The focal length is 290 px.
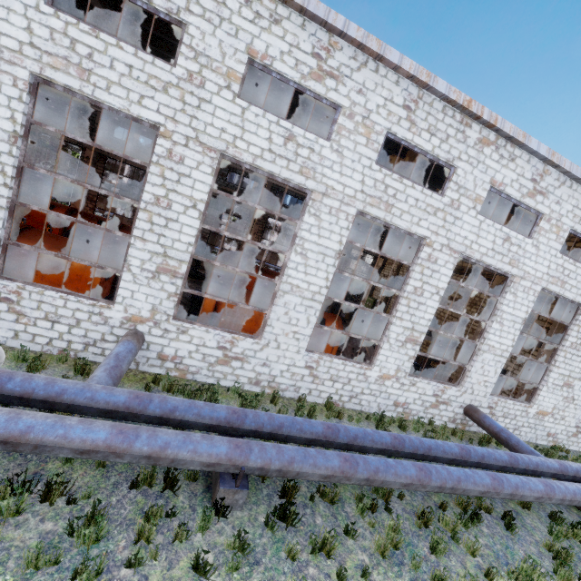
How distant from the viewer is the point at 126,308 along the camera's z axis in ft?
27.8

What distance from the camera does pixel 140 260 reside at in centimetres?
827

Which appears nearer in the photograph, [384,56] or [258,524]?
[258,524]

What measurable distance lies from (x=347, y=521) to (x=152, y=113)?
425 inches

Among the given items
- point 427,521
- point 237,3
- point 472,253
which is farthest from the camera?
point 472,253

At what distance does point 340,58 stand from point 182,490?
11381mm

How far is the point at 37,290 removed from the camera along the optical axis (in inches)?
309

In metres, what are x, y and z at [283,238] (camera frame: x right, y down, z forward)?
(-1.71, -13.14, 73.12)

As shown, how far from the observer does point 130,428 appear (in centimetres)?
500

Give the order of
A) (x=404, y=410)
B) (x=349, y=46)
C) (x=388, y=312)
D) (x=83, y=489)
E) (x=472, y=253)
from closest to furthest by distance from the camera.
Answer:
(x=83, y=489), (x=349, y=46), (x=472, y=253), (x=404, y=410), (x=388, y=312)

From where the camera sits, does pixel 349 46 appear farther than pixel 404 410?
No

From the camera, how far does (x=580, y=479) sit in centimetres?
987

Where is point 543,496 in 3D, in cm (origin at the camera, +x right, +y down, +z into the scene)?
(681, 554, 782)

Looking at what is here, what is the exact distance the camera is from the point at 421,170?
16.3 meters

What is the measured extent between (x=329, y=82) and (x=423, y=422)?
40.9ft

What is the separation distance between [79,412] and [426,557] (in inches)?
299

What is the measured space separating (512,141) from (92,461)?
14958 mm

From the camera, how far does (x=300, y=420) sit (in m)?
6.99

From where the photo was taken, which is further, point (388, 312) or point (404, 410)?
point (388, 312)

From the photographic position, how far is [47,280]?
10359 millimetres

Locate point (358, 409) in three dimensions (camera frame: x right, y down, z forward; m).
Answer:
(2.63, 4.64, 11.30)

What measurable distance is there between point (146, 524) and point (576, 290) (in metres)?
17.0

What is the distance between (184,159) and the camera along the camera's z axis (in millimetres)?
7945
